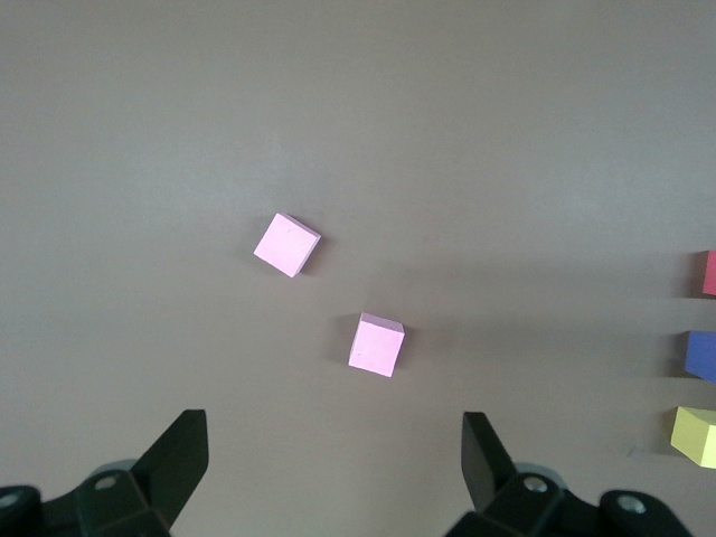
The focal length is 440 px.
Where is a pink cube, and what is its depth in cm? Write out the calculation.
Location: (286, 245)
Edge pixels: (274, 265), (300, 222)
Size in pixels = √((300 - 274)² + (265 - 222)²) = 50 px
True size ≈ 6.6 cm
Distance = focal length · true size / size in pixels = 440 · 6.6 / 50 = 58.1 cm
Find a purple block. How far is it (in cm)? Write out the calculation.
Location: (697, 346)
Edge pixels: (700, 331), (700, 377)
Size in pixels = 377 - 331 = 46 px
True size ≈ 6.4 cm
Distance = focal length · true size / size in pixels = 440 · 6.4 / 46 = 61.2 cm
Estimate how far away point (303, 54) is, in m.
0.593
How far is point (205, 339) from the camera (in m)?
0.642
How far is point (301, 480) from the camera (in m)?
0.664
